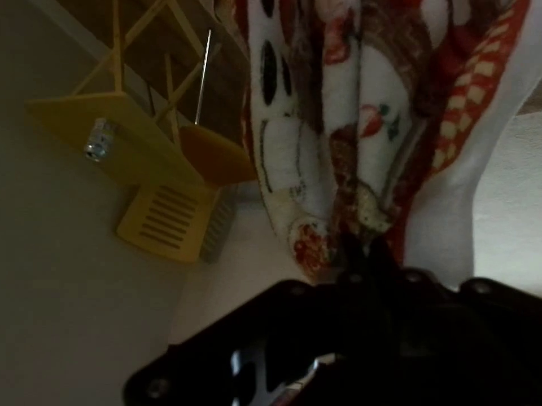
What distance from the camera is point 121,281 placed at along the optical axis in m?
1.99

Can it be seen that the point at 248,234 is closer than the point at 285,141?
No

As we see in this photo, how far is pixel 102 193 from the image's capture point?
191.4 cm

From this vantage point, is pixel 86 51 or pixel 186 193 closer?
pixel 86 51

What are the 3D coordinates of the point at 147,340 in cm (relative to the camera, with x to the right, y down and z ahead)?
(-62.1, 69.8, 211.7)

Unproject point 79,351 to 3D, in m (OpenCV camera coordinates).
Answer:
(-0.806, 0.630, 1.785)

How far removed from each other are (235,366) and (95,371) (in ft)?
6.68

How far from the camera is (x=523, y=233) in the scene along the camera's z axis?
2727 mm

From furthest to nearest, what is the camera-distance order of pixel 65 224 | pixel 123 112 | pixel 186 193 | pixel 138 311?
pixel 186 193 → pixel 138 311 → pixel 65 224 → pixel 123 112

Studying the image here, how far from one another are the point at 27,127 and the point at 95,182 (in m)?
0.36

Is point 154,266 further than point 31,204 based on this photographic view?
Yes

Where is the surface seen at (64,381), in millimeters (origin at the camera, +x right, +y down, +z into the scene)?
(-841, 730, 1725)

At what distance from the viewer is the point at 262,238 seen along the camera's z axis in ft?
7.42

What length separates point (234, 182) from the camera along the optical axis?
2113 millimetres

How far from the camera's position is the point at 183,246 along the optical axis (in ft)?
7.41

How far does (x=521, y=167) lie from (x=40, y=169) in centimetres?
225.8

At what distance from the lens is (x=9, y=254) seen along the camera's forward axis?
1557 millimetres

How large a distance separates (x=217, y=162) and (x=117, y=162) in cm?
53.1

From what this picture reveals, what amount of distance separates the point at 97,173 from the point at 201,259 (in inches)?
29.51

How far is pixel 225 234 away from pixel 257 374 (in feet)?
7.67

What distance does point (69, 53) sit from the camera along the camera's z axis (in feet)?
5.81

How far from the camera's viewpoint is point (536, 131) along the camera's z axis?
185.7 centimetres

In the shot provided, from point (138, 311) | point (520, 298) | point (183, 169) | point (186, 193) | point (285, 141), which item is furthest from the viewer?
point (186, 193)
